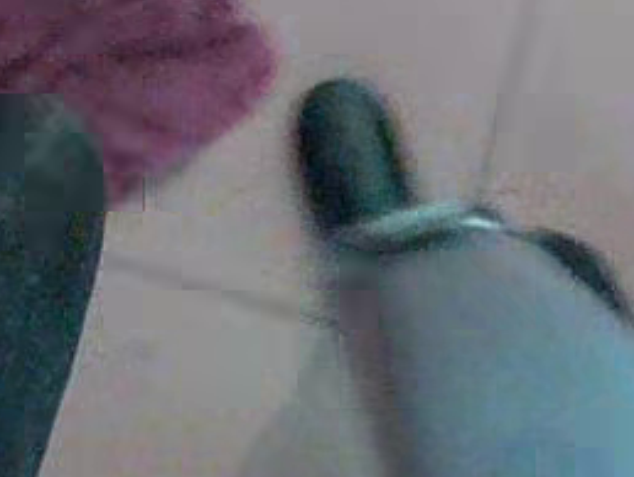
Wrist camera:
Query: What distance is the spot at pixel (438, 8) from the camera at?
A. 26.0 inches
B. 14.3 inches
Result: A.
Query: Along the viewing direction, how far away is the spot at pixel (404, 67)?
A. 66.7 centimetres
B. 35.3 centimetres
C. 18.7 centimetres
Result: A.
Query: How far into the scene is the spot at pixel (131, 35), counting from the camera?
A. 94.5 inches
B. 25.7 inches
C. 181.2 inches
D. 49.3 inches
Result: B.
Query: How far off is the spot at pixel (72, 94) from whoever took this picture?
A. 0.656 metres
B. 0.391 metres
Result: A.
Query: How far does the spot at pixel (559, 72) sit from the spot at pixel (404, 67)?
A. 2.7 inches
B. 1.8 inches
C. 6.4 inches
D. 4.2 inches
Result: D.
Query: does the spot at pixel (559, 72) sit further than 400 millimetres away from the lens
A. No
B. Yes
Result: B.
